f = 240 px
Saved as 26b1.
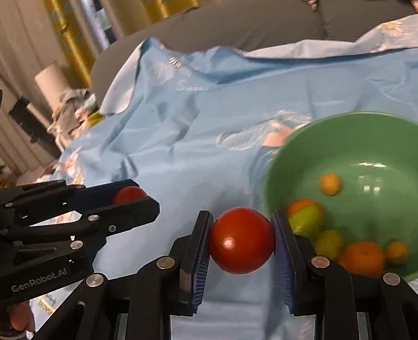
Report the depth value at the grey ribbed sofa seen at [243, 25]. It's roughly 53.3 cm from the lens.
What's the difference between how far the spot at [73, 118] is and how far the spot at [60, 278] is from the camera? The spot at [73, 118] sits 69.5 cm further back.
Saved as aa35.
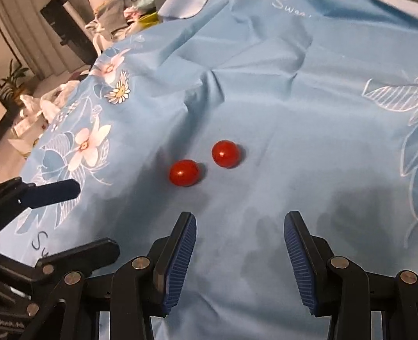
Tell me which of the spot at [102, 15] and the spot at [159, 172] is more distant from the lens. I'd go with the spot at [102, 15].
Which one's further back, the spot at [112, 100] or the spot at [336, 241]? I think the spot at [112, 100].
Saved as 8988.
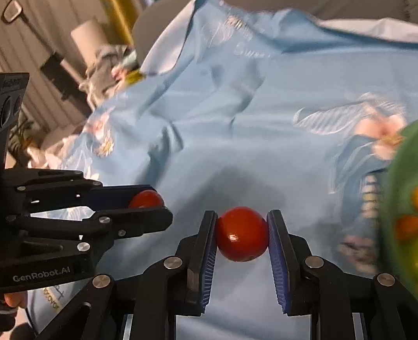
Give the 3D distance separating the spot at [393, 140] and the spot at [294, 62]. About 28.5 cm, straight-line.
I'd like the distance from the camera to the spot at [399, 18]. The spot at [399, 18] sits about 31.4 cm away.
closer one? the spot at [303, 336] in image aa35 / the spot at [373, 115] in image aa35 That's the spot at [303, 336] in image aa35.
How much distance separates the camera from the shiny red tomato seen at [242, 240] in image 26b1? Maybe 9.8 cm.
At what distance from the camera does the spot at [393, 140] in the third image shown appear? I'd estimate 20.9 cm.
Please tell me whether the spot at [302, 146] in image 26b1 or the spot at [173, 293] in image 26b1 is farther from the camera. The more distant is the spot at [302, 146] in image 26b1.
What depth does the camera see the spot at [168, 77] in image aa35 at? 33.0 cm from the camera.
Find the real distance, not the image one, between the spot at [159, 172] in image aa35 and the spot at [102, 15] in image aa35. Roughly 62.0 cm.
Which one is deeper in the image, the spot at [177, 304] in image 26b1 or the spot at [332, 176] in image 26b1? The spot at [332, 176] in image 26b1 is further.
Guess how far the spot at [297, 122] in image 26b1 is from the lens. 36.5 cm, roughly.
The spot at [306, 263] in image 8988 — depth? About 7.4 cm.
